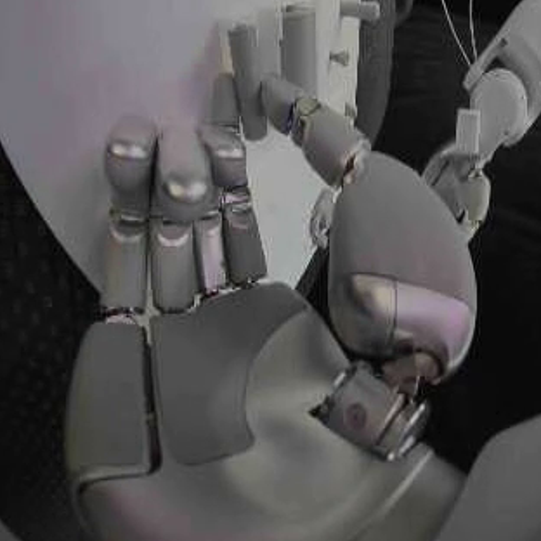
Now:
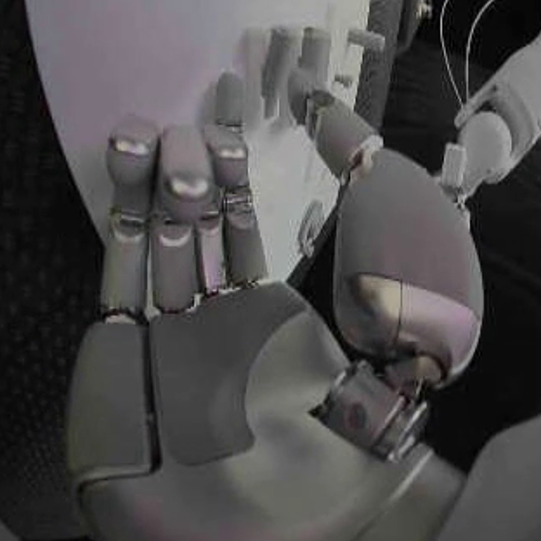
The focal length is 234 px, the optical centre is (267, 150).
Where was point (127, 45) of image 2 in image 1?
[78, 71]
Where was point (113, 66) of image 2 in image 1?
[66, 97]
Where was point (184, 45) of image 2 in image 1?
[143, 56]
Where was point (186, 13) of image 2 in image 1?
[140, 19]
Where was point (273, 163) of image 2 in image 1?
[268, 161]
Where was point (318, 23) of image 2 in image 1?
out of view
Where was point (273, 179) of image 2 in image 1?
[271, 177]
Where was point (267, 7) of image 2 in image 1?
out of view
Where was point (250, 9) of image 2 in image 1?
out of view
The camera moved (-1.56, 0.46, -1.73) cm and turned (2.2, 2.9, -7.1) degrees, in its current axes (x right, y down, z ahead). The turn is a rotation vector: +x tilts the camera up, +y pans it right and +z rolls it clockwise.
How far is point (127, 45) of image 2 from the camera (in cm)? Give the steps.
Same point in image 1: (78, 71)
Lens distortion: too large to triangulate
Depth by eye ~ 9.1 cm
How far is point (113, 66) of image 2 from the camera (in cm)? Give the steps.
Same point in image 1: (66, 97)
Lens distortion: too large to triangulate
Depth by eye ~ 8.8 cm
